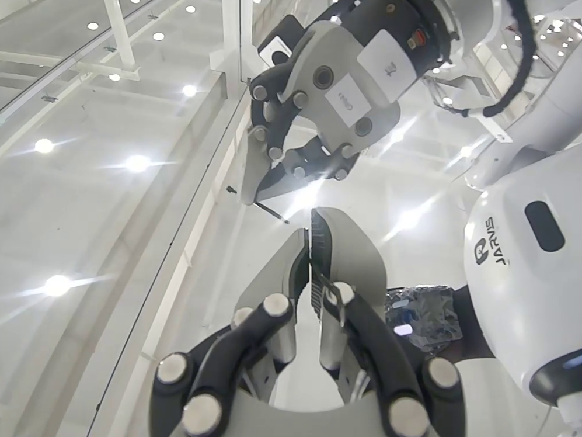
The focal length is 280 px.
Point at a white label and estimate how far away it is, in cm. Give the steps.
Location: (384, 61)
Edge pixels: (369, 41), (406, 89)
Size in the image = sqrt((406 - 369)^2 + (89 - 41)^2) = 61 px
Physical size: about 3.4 cm
Depth = focal length * physical size / size in the image = 280 * 3.4 / 61 = 15.6 cm
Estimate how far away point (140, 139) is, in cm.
384.0
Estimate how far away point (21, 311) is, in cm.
298.4
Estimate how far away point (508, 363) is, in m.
0.333
